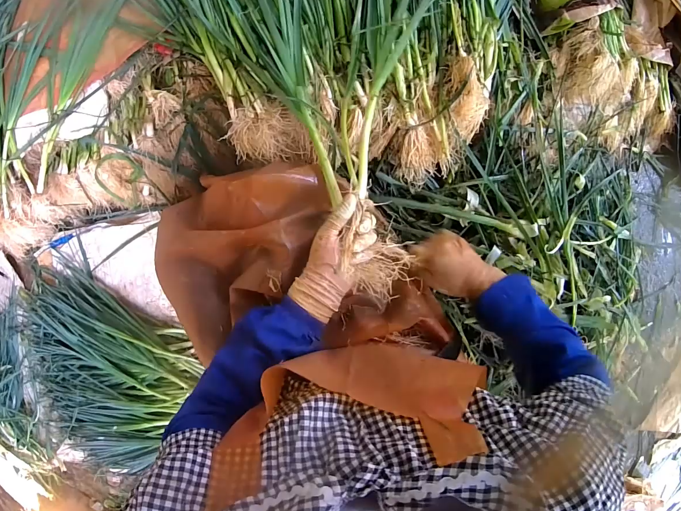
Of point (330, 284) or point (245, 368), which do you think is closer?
point (245, 368)

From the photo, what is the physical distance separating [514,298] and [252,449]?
0.374 metres

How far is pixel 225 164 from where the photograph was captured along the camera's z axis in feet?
2.179

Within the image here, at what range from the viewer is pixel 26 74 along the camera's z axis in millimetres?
437

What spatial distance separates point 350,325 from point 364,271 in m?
0.081

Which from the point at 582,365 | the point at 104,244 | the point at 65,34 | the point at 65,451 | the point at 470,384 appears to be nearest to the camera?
the point at 470,384

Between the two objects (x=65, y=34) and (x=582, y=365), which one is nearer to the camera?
(x=582, y=365)

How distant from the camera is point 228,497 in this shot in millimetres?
214

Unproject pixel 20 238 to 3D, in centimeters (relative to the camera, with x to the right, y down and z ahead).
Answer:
(-71.4, -2.3, 55.5)

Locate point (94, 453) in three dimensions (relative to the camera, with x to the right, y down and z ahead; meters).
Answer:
(-0.834, 0.728, 0.882)

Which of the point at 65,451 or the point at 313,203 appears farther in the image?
the point at 65,451

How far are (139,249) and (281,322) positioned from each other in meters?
0.644

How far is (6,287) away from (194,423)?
4.164 ft

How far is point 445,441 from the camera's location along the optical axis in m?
0.246

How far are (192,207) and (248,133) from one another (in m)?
0.167

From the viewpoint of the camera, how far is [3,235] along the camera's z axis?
52.1 centimetres

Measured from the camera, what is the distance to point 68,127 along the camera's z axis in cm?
55.2

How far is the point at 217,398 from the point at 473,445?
0.291 meters

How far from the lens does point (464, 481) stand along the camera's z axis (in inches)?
6.61

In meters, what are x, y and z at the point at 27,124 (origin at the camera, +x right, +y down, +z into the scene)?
(-0.644, -0.263, 0.482)

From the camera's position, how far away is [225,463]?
0.804 ft

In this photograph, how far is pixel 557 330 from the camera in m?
0.403

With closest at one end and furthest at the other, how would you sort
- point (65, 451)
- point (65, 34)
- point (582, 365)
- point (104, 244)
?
1. point (582, 365)
2. point (65, 34)
3. point (104, 244)
4. point (65, 451)
